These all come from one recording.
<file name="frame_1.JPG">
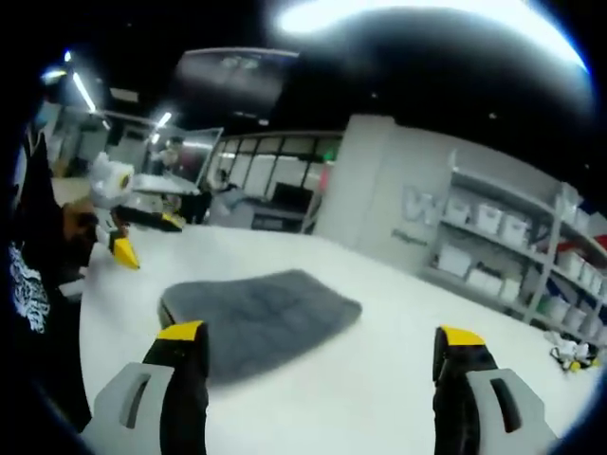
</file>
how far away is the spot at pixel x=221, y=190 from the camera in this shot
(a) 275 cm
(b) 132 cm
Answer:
(a) 275 cm
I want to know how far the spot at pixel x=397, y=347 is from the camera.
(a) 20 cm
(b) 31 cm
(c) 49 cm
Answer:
(b) 31 cm
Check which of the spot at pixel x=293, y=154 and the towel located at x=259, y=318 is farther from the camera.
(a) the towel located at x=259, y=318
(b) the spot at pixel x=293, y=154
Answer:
(b) the spot at pixel x=293, y=154
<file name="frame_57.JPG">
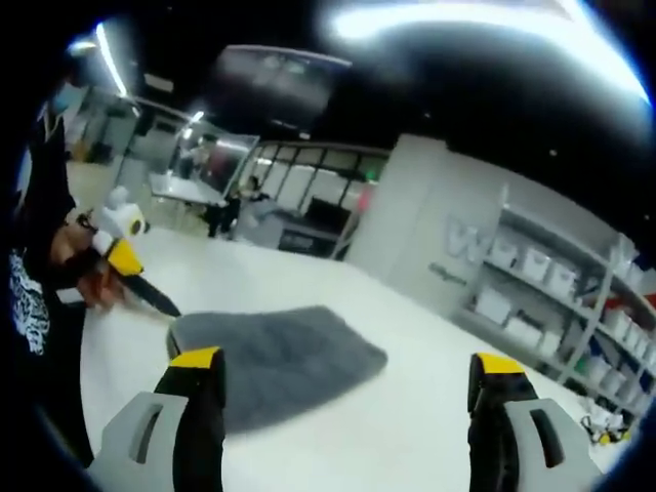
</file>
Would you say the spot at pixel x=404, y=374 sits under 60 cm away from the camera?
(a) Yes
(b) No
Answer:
(a) Yes
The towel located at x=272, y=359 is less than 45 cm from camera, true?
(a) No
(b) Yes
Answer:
(b) Yes
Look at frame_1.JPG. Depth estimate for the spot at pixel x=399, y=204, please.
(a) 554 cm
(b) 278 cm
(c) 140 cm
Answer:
(b) 278 cm
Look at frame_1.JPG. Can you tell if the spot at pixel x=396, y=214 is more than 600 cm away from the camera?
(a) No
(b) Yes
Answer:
(a) No
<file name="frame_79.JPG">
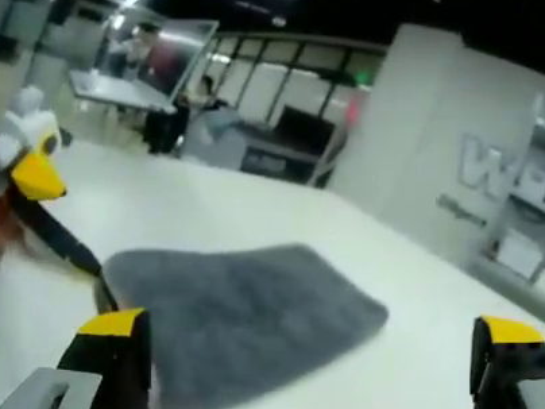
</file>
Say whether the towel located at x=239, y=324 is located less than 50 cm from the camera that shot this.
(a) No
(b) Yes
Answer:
(b) Yes
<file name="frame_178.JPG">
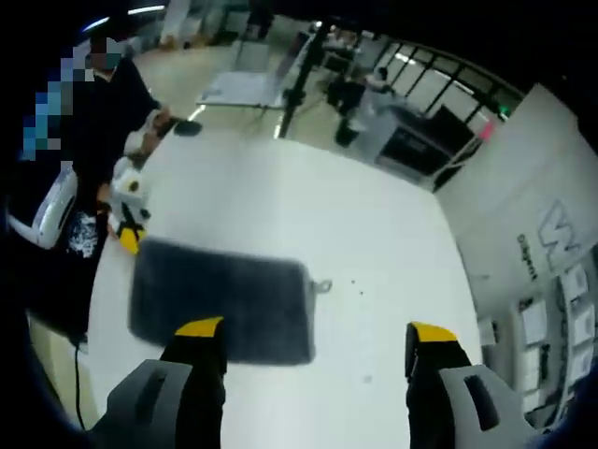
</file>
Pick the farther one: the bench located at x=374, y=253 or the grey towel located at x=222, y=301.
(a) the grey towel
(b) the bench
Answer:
(b) the bench
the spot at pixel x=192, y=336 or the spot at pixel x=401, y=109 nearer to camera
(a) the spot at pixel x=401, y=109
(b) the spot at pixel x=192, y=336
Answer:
(b) the spot at pixel x=192, y=336
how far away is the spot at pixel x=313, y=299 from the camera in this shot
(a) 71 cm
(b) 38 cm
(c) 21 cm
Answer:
(b) 38 cm
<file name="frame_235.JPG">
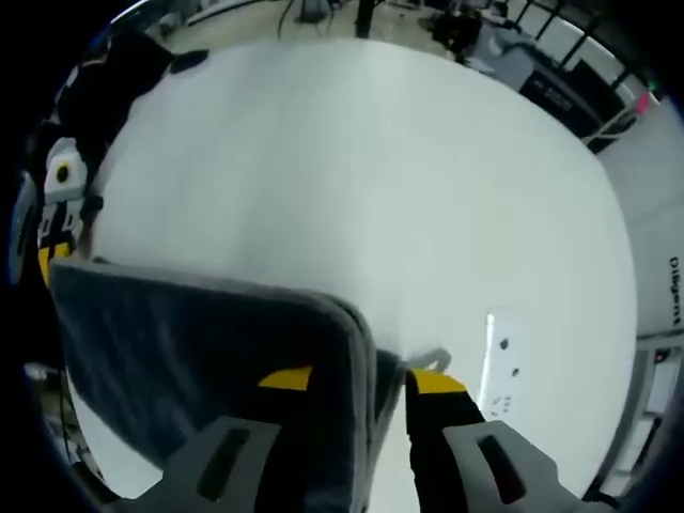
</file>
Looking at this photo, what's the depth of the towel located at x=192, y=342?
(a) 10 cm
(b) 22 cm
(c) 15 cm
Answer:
(a) 10 cm
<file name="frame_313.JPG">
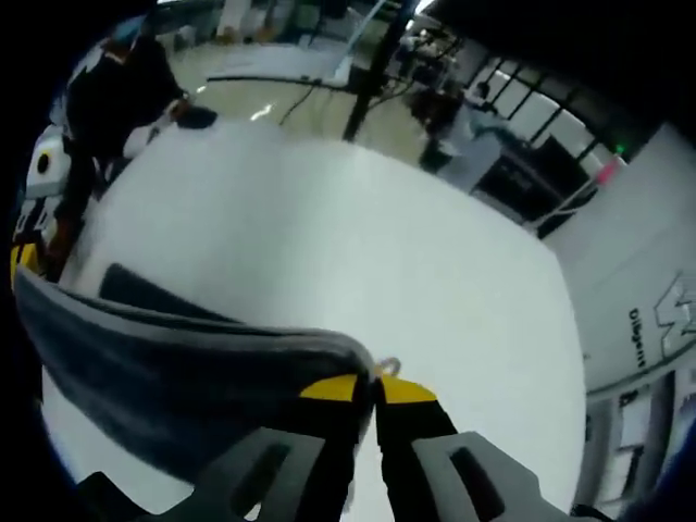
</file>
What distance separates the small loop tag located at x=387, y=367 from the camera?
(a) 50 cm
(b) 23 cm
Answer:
(b) 23 cm
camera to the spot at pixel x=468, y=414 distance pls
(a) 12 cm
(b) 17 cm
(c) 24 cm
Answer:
(c) 24 cm
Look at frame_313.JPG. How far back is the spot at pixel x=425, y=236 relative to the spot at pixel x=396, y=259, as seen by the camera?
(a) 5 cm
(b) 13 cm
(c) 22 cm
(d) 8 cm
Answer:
(a) 5 cm
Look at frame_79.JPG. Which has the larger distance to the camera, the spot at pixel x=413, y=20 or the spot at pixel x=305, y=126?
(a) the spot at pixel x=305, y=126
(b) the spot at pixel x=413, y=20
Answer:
(a) the spot at pixel x=305, y=126
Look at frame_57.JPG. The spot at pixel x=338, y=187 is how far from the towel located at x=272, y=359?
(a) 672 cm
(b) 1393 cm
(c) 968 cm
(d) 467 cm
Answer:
(d) 467 cm
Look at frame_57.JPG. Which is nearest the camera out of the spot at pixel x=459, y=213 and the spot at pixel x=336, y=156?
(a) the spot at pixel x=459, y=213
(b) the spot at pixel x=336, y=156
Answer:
(a) the spot at pixel x=459, y=213
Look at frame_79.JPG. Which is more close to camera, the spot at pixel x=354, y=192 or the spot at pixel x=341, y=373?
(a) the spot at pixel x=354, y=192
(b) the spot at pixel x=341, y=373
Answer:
(b) the spot at pixel x=341, y=373
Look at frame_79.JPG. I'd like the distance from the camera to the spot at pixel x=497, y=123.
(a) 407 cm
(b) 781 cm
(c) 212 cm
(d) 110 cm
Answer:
(c) 212 cm
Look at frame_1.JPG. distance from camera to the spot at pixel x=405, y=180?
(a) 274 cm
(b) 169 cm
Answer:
(a) 274 cm
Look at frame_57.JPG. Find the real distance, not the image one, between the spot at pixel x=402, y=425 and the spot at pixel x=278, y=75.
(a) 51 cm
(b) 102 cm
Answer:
(b) 102 cm
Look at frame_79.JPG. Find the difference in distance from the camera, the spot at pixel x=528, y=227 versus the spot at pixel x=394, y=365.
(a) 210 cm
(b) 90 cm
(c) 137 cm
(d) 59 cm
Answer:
(c) 137 cm
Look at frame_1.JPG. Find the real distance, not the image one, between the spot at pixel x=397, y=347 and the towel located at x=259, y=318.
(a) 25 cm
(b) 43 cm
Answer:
(a) 25 cm
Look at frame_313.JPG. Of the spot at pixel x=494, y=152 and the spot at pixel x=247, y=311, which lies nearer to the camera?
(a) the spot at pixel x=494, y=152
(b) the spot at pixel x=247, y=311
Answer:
(b) the spot at pixel x=247, y=311
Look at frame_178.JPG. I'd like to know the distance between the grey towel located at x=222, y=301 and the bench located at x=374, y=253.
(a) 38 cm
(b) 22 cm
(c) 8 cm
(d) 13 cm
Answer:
(a) 38 cm
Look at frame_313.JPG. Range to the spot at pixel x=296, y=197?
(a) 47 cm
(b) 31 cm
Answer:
(b) 31 cm
